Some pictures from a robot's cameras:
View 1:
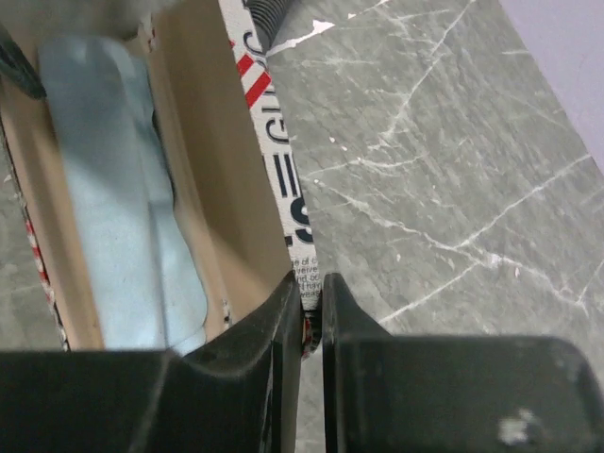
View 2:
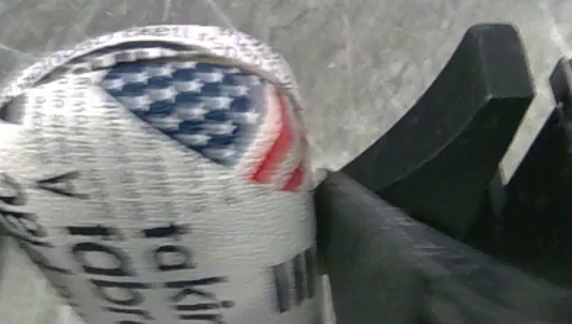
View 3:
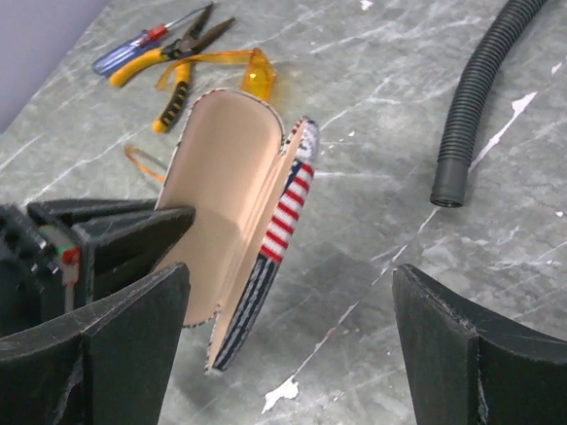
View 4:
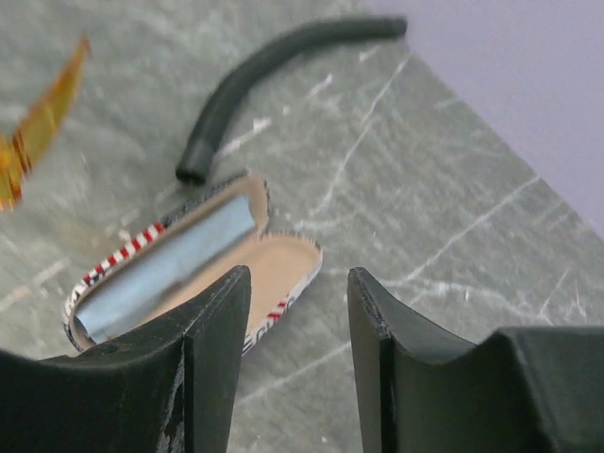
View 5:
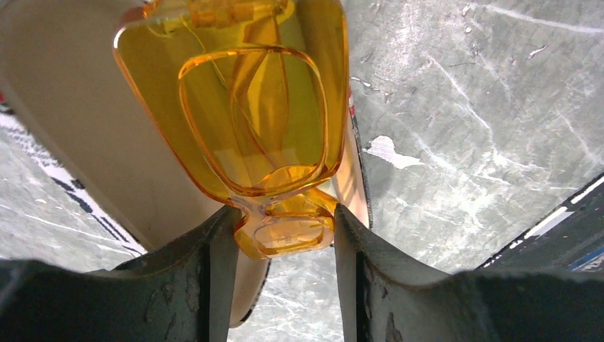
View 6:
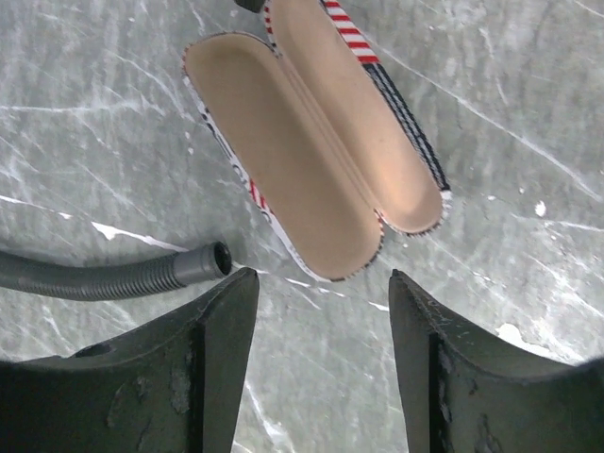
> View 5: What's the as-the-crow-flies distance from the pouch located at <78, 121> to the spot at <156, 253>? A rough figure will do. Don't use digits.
five centimetres
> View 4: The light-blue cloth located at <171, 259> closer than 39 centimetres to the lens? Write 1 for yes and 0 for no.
1
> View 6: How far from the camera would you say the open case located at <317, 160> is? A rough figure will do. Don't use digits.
twenty-four centimetres
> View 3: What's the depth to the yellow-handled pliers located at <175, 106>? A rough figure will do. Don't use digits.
forty-five centimetres
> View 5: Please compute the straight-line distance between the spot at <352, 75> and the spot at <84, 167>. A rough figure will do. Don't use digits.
eleven centimetres
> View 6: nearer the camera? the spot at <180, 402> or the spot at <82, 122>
the spot at <180, 402>
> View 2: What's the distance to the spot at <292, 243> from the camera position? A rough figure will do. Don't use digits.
thirteen centimetres
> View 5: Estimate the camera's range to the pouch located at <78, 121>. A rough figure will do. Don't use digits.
nine centimetres
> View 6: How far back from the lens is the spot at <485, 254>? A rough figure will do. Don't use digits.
twenty-four centimetres
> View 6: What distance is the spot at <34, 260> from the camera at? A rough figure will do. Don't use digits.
thirty-two centimetres
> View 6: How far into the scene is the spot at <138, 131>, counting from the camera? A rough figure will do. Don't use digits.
thirty centimetres
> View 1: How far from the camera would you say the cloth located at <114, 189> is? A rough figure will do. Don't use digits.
sixteen centimetres
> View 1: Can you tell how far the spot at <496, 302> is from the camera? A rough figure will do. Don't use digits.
thirty-three centimetres
